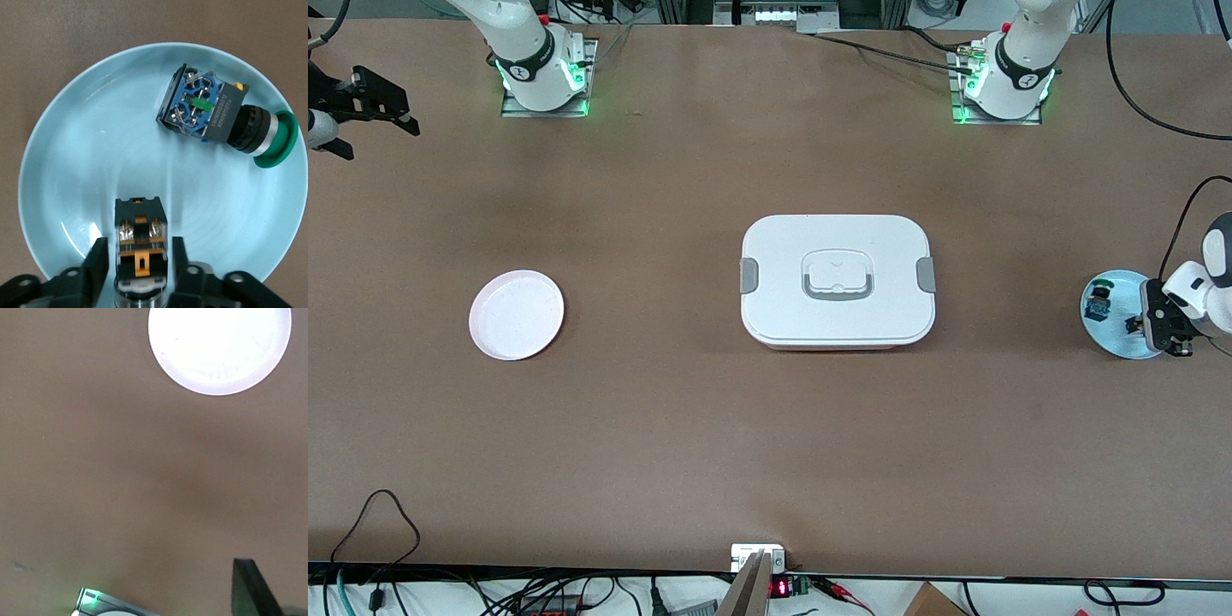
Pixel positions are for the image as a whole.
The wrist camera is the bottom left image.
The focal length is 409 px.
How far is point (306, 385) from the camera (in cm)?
55.0
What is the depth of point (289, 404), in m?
0.559
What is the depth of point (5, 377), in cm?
62.0
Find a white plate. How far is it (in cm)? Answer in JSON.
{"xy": [221, 323], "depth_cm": 54.4}
